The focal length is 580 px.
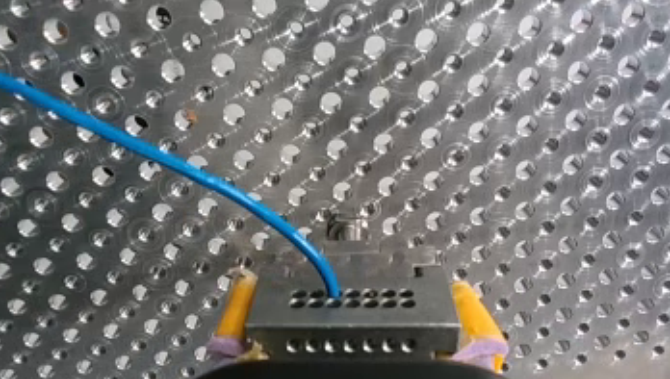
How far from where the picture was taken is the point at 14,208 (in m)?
0.259

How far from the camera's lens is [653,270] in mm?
273

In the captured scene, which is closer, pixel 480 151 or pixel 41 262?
pixel 480 151

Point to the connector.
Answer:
(353, 312)

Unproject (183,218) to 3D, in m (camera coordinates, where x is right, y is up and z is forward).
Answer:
(-0.067, -0.013, 0.259)

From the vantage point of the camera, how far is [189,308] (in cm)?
27.8

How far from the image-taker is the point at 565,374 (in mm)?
296

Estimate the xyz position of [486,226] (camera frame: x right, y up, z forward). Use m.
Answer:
(0.069, -0.017, 0.263)

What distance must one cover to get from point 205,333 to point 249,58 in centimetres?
13.7

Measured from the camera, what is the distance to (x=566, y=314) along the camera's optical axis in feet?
0.927

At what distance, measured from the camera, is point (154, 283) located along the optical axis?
0.272 metres

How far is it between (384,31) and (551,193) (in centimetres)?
10.3

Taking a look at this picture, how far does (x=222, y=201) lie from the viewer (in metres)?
0.257

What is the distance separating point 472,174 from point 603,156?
55 mm

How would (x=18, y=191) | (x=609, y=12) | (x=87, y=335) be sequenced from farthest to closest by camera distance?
(x=87, y=335) > (x=18, y=191) > (x=609, y=12)

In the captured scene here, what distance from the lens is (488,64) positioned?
0.768 ft

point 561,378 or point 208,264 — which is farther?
point 561,378

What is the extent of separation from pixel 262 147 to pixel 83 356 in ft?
0.472
